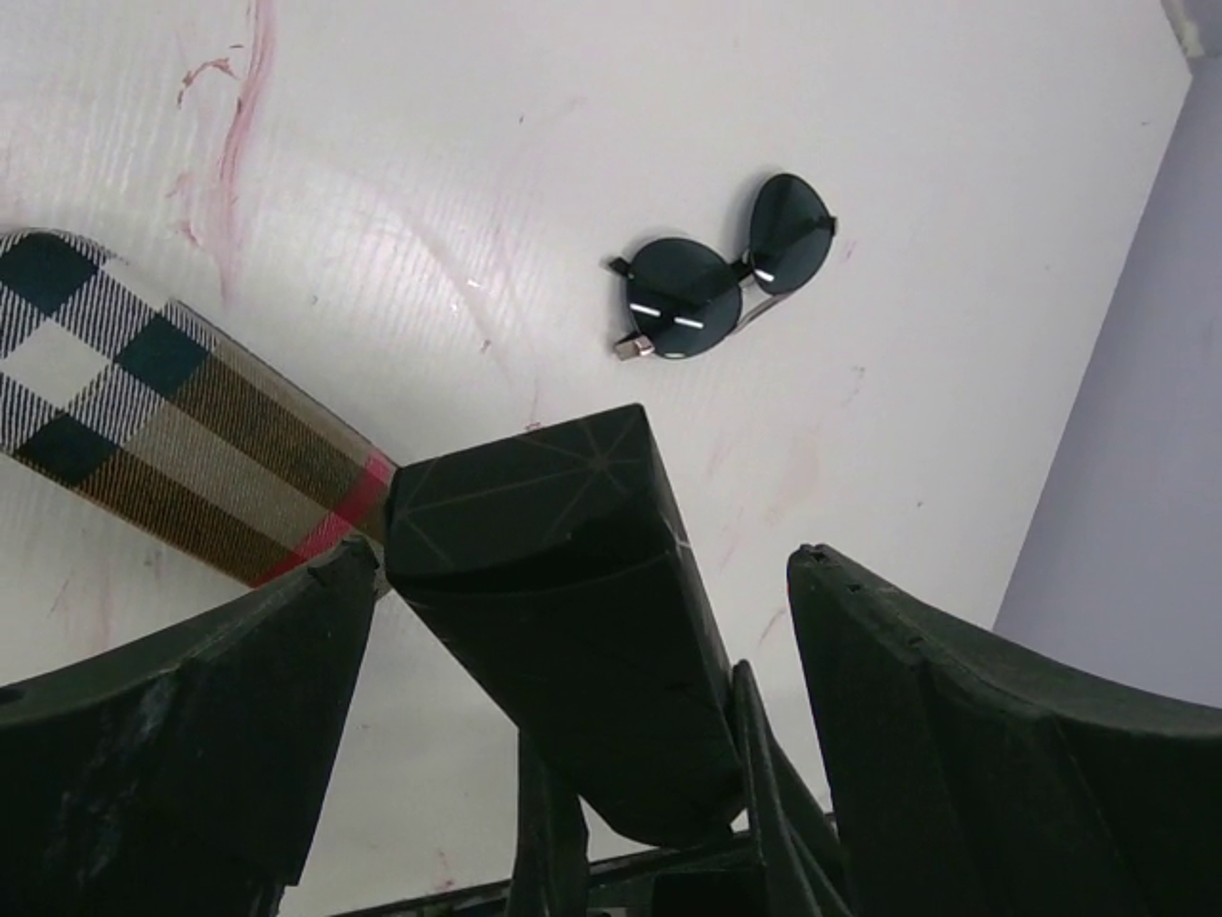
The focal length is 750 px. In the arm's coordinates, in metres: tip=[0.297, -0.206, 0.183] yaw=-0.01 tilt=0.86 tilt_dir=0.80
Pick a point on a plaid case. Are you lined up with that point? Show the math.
Plaid case: pixel (134, 402)
Going straight down, the gripper lands at: (583, 561)
Offset right in the picture ≈ -0.058 m
Offset up in the picture ≈ 0.019 m
Picture right, in the arm's axes = (cos(yaw), sin(yaw)) = (cos(-0.01), sin(-0.01)) = (1.000, -0.010)
Picture up, in the arm's axes = (-sin(yaw), cos(yaw)) = (0.010, 1.000)
Move = offset right × picture right + offset up × picture up = -0.058 × (1.000, -0.010) + 0.019 × (0.010, 1.000) = (-0.058, 0.020) m
Goal = tip + move = (0.297, -0.206) + (-0.058, 0.020) = (0.239, -0.186) m
Length of the move = √((-0.058)² + 0.020²) = 0.061 m
Lined up (within 0.02 m)? 0.061 ≥ 0.02, so no
